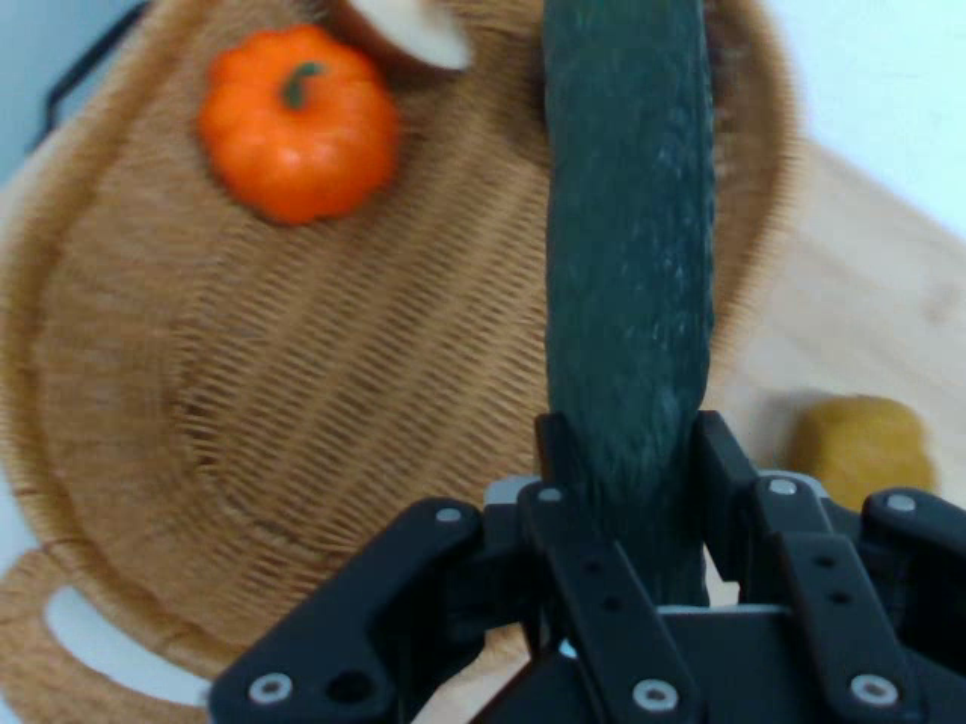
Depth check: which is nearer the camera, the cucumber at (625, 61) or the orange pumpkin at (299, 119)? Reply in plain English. Depth-wise, of the cucumber at (625, 61) and the orange pumpkin at (299, 119), the nearer is the cucumber.
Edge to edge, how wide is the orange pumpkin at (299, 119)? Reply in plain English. Edge to edge, the orange pumpkin at (299, 119) spans 3.3 in.
